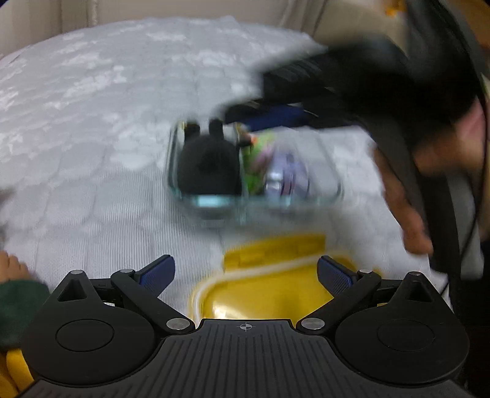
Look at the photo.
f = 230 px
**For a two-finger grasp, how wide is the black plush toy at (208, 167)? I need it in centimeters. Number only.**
6.1

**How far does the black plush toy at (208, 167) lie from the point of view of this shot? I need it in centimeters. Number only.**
20.8

